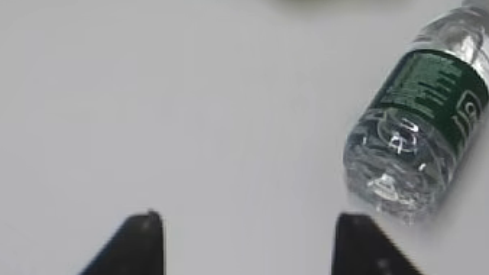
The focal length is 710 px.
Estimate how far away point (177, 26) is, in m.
0.510
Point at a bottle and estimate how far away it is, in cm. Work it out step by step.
Position in the image: (405, 146)
Endpoints: (388, 77), (477, 125)
Apparent size = √((477 - 388)² + (125 - 77)²) = 101 px
Physical size ≈ 5.5 cm
Depth = focal length × physical size / apparent size = 710 × 5.5 / 101 = 38.7 cm
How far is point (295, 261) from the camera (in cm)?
38.3
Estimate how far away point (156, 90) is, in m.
0.469
